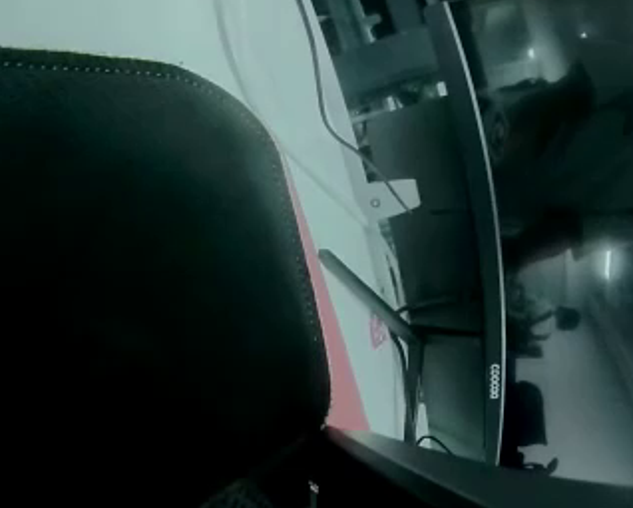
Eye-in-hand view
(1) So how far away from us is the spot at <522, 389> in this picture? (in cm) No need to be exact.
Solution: The depth is 24 centimeters.
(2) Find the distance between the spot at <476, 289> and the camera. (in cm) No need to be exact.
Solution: Estimated at 28 centimeters.
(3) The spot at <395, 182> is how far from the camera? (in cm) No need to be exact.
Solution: Estimated at 34 centimeters.
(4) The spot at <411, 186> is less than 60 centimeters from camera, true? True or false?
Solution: True.
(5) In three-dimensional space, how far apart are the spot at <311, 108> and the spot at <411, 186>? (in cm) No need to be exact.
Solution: It comes to 15 centimeters.
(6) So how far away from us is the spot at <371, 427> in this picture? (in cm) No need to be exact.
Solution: About 24 centimeters from the camera.
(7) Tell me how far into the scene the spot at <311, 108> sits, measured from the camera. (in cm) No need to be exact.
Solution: It's roughly 24 centimeters from the lens.
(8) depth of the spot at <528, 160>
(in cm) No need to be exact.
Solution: 18 centimeters from the camera.
